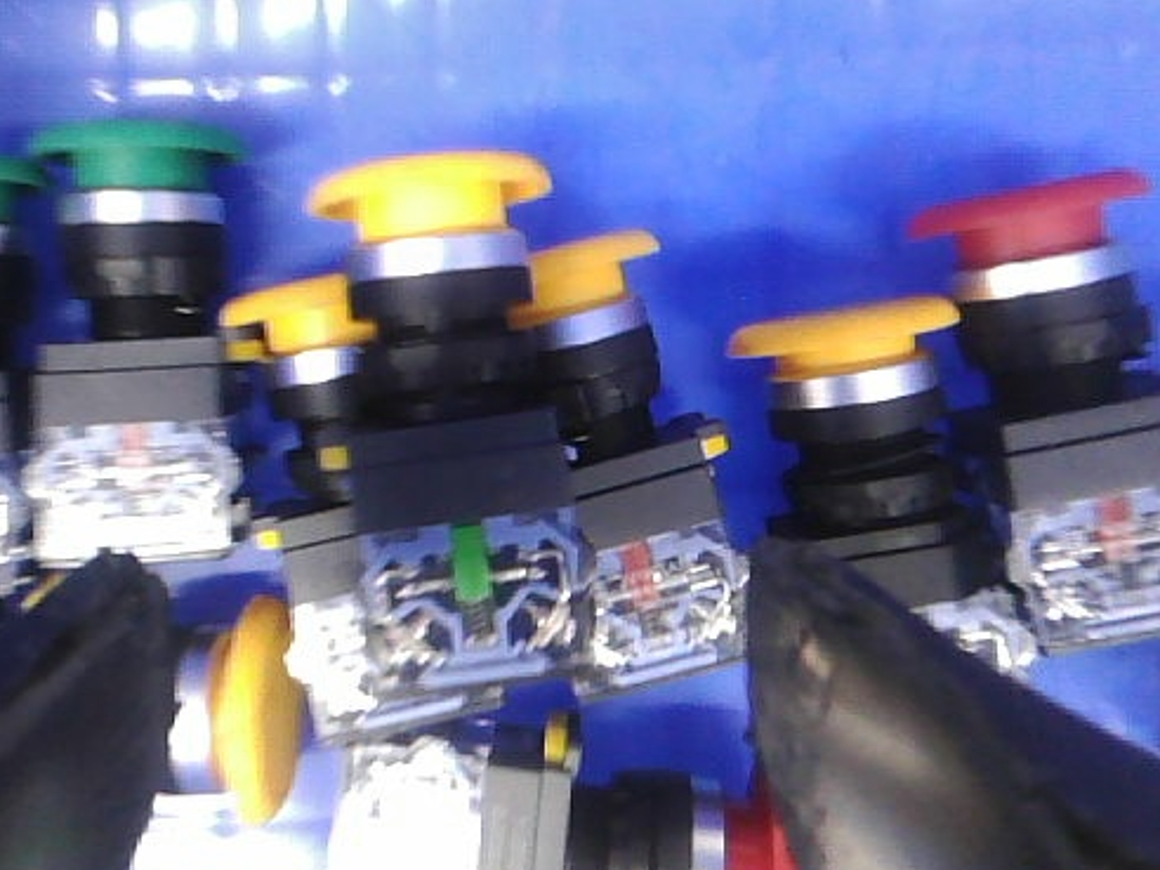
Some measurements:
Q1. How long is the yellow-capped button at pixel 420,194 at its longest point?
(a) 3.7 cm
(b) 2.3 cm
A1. a

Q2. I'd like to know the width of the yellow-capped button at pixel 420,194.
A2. 1.2 cm

